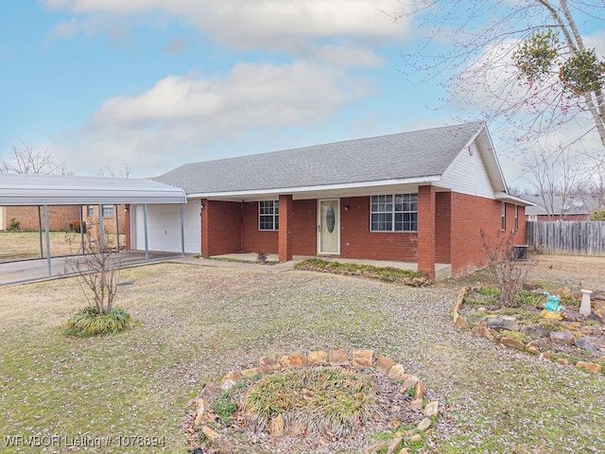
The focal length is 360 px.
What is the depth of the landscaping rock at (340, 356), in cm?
444.5
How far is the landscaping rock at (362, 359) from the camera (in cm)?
444.5
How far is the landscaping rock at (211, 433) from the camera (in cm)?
306.1
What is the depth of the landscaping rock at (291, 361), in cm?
438.3
